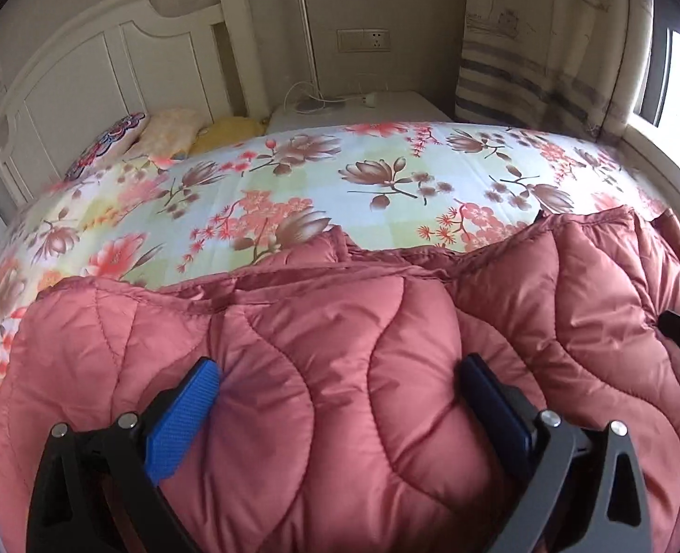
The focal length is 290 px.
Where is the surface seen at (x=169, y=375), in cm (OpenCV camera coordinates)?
(-7.3, 4.3, 10.3)

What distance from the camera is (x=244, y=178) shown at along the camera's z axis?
26.9 cm

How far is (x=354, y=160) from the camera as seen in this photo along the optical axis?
0.886 feet

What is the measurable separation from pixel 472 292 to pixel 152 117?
109.3 cm

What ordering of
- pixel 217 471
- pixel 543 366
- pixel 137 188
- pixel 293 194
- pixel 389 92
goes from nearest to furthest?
1. pixel 217 471
2. pixel 543 366
3. pixel 293 194
4. pixel 137 188
5. pixel 389 92

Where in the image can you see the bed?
[292,191]

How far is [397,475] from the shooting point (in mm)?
78

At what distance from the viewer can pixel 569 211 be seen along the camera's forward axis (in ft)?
0.679

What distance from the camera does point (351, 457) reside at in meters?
0.080

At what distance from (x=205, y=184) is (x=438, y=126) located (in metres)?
0.289

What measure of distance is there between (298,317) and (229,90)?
1.009 m

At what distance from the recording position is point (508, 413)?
7.1 cm

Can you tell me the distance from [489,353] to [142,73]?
3.923 ft

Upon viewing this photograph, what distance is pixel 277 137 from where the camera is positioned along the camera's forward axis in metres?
0.327

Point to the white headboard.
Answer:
[105,64]

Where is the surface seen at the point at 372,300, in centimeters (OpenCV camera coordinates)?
(1.3, 1.0, 11.8)

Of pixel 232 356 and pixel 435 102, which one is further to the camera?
pixel 435 102

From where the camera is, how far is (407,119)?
699mm

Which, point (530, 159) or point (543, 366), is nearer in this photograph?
point (543, 366)
